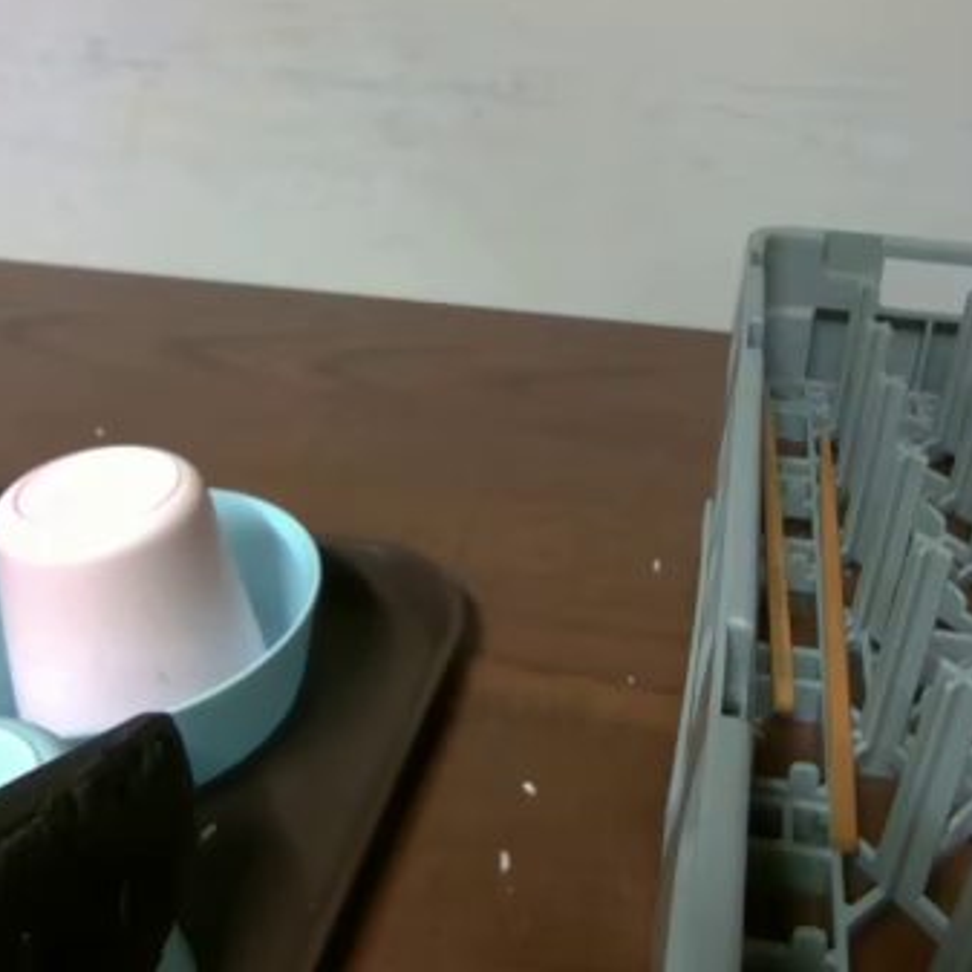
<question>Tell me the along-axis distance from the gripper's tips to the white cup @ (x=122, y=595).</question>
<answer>Roughly 13.9 cm ahead of the tips.</answer>
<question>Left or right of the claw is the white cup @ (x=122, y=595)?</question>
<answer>Left for the white cup @ (x=122, y=595).</answer>
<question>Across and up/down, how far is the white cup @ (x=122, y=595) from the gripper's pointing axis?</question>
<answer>Move 13.6 cm to the left and 6.9 cm down.</answer>
